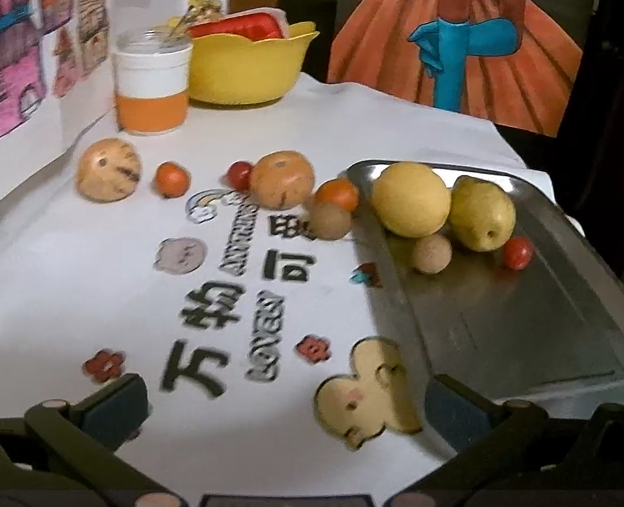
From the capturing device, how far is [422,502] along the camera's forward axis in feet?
0.186

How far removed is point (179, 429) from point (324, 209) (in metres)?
0.179

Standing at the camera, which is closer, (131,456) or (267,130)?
(131,456)

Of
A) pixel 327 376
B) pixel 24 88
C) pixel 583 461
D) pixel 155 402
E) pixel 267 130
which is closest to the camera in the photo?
pixel 583 461

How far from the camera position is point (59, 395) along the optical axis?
0.173m

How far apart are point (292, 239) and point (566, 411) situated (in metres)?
0.209

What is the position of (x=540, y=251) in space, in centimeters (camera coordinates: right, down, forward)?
(19.2, -0.4, 33.0)

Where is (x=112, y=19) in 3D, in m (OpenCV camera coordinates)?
(-0.197, -0.241, 0.362)

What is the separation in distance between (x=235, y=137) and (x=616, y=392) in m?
0.410

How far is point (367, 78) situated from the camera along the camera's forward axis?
869 millimetres

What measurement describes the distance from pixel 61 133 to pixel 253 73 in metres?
0.244

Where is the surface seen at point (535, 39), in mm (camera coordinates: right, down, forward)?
(502, -479, 796)

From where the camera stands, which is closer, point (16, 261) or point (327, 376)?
point (327, 376)

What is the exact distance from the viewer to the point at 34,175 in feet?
0.932

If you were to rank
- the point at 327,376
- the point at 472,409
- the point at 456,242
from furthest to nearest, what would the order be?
the point at 456,242 → the point at 327,376 → the point at 472,409

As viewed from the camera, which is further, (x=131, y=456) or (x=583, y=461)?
(x=131, y=456)

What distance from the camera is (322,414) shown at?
0.191m

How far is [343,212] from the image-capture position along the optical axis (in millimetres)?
302

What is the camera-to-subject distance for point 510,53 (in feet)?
2.699

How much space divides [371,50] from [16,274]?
804 millimetres

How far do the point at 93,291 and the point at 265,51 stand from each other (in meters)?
0.335

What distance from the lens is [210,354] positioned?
21.0cm

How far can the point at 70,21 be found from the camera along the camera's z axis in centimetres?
27.3
